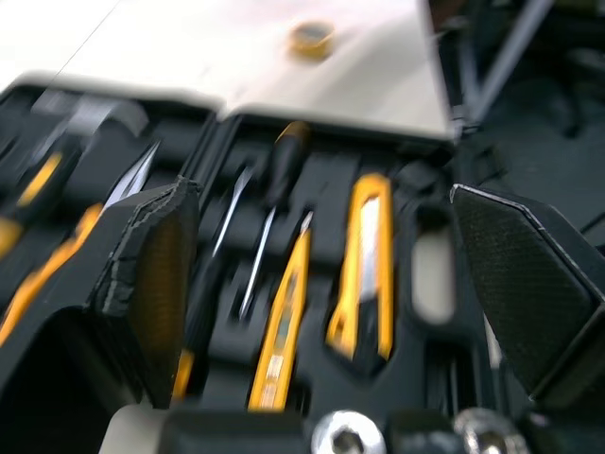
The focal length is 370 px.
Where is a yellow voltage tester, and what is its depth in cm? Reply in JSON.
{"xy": [360, 326], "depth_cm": 19.2}
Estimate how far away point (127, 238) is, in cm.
6.2
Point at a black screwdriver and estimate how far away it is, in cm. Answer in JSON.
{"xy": [288, 155], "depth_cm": 24.0}
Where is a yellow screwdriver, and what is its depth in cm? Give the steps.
Pixel: (276, 363)
Edges: (272, 309), (301, 316)
Size in the image = √((301 − 272)² + (316 − 309)²) = 30 px
Physical size ≈ 1.6 cm
Depth = focal length × physical size / size in the image = 370 × 1.6 / 30 = 19.7 cm
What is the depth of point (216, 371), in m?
0.182
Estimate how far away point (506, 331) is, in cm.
7.6
